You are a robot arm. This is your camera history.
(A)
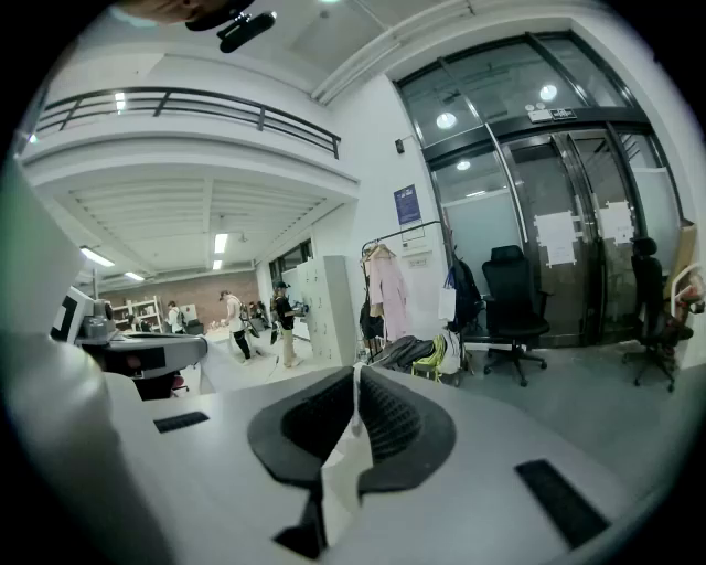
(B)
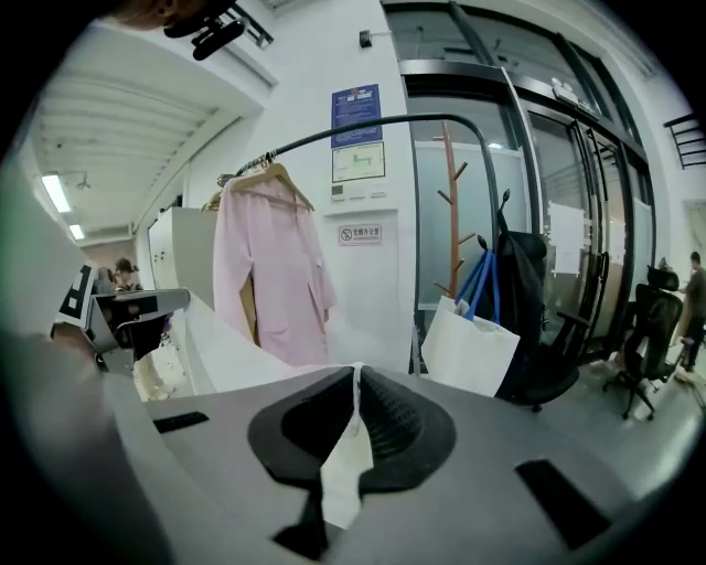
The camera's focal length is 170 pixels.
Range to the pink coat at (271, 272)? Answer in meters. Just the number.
0.51
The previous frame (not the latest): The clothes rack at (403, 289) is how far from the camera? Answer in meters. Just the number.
1.95
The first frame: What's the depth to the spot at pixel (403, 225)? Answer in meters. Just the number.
2.02
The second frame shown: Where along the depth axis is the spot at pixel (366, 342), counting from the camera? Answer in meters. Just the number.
1.06
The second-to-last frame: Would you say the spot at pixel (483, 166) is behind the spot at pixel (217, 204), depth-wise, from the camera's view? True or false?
False.
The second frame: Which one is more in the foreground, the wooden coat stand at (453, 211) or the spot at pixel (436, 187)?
wooden coat stand at (453, 211)
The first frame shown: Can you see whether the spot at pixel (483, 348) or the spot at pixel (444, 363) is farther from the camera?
spot at pixel (483, 348)
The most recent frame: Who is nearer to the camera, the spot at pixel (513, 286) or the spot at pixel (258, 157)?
spot at pixel (513, 286)
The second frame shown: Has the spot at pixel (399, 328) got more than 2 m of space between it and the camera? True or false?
False.
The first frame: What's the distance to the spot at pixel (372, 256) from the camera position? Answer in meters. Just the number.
1.69
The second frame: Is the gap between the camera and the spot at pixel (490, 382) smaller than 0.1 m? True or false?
False.
